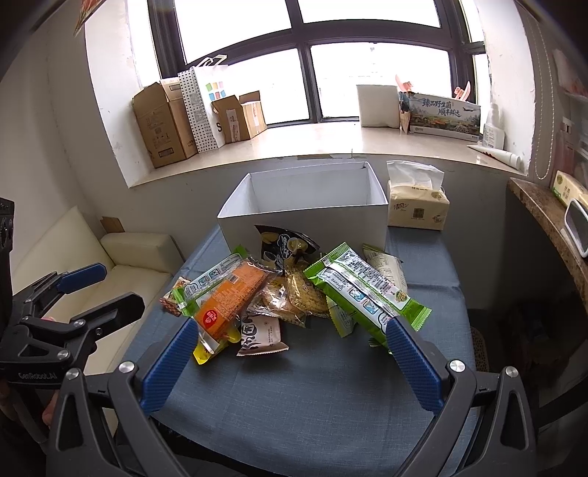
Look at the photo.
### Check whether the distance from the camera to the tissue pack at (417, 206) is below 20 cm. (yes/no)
no

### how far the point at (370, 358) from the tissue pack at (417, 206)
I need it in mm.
The distance is about 321 mm.

